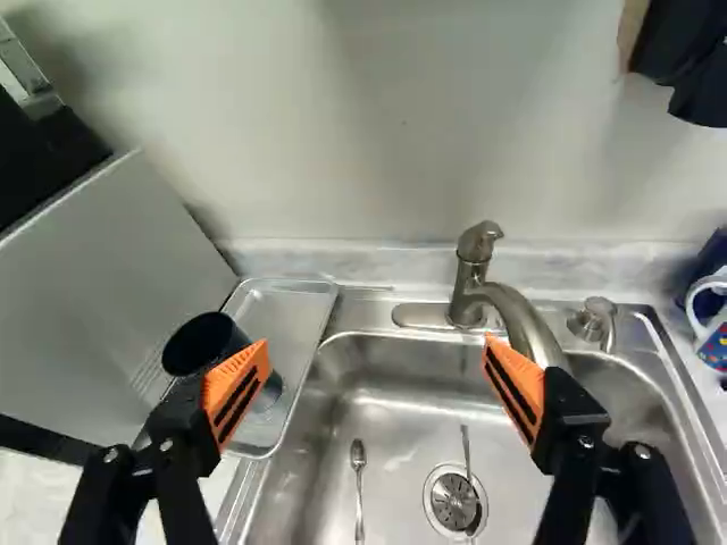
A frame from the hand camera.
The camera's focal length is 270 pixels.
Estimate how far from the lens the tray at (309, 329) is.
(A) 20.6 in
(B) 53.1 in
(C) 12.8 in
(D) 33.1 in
A

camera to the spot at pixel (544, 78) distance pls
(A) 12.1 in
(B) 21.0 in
A

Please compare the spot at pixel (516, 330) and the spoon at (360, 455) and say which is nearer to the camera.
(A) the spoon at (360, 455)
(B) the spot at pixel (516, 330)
B

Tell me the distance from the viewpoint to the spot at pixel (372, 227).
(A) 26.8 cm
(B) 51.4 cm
B

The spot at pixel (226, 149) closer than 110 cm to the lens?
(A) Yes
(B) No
A

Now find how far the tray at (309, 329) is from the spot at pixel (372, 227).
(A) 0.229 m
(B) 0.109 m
A

